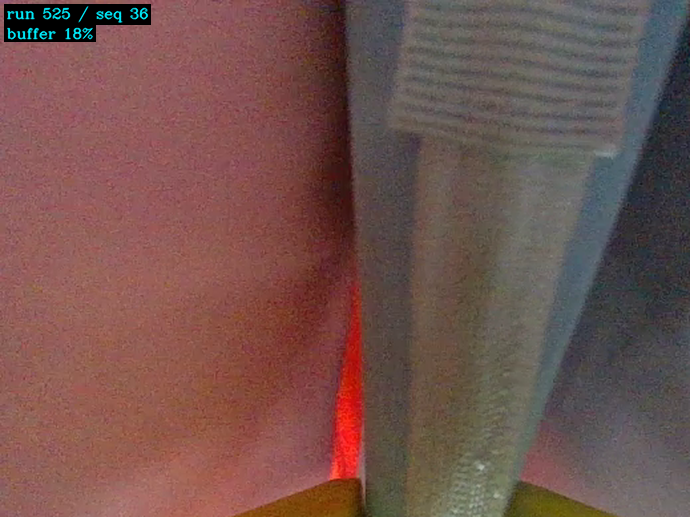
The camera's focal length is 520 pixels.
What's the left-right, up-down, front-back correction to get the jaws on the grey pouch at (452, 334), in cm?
0.2 centimetres right, 4.1 centimetres up and 1.1 centimetres back in the gripper frame.

